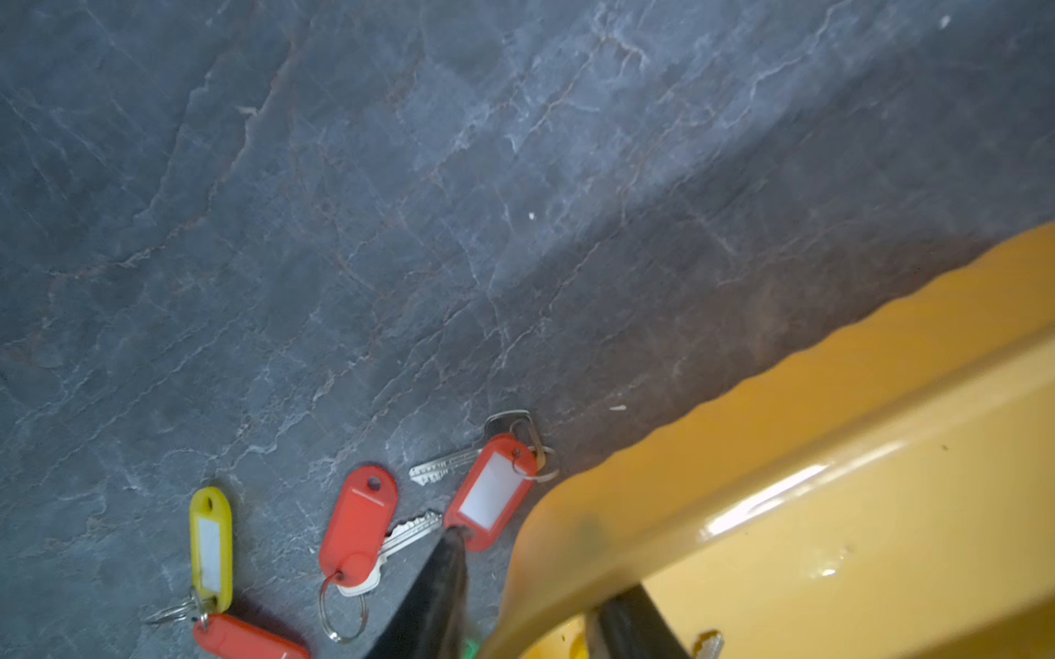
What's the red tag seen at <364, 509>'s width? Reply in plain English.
The red tag seen at <364, 509> measures 2.2 cm across.

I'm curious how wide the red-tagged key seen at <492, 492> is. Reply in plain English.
The red-tagged key seen at <492, 492> measures 2.2 cm across.

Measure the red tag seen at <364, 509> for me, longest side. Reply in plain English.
The physical length of the red tag seen at <364, 509> comes to roughly 4.4 cm.

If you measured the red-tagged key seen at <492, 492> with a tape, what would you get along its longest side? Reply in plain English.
The maximum extent of the red-tagged key seen at <492, 492> is roughly 3.8 cm.

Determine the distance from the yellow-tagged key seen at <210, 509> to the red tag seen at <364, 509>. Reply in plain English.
Going straight from the yellow-tagged key seen at <210, 509> to the red tag seen at <364, 509> covers 6.6 cm.

